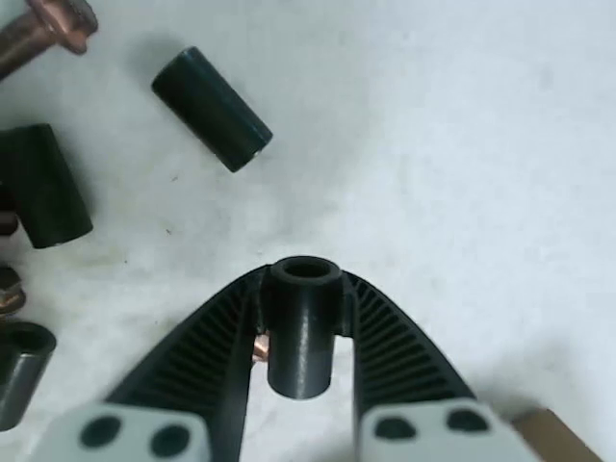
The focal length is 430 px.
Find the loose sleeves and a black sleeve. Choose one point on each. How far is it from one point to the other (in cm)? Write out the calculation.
Loose sleeves: at (212, 108), depth ≈ 13.4 cm
Black sleeve: at (304, 337), depth ≈ 11.9 cm
Gap in the image plane ≈ 7.3 cm
Depth gap = 13.4 − 11.9 = 1.5 cm
Straight-line distance = √(gap in the image plane² + depth gap²) = √(7.3² + 1.5²) = 7.5 cm
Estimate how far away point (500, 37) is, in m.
0.155
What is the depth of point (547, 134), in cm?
16.6
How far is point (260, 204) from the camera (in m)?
0.154
